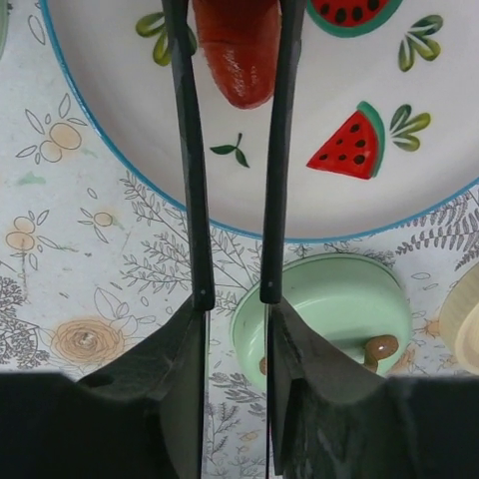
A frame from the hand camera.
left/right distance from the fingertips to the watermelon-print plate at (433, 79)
81 millimetres to the right

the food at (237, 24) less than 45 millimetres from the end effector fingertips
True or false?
false

